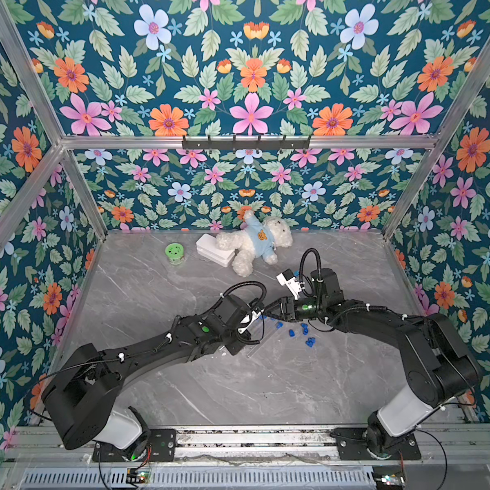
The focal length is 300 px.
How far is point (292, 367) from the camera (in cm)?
88.5
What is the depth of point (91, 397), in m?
0.424
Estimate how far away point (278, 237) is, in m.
1.121
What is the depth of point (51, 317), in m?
0.947
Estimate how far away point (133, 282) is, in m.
1.075
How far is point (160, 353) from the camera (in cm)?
51.7
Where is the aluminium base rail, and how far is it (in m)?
(28, 444), 0.769 m
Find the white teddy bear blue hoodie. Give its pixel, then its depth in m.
(256, 239), 1.093 m
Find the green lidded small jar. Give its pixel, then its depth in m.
(174, 251), 1.105 m
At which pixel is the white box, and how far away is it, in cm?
(208, 247), 111.7 cm
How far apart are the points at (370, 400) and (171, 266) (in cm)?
76.4
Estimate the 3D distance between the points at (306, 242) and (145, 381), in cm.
77.2
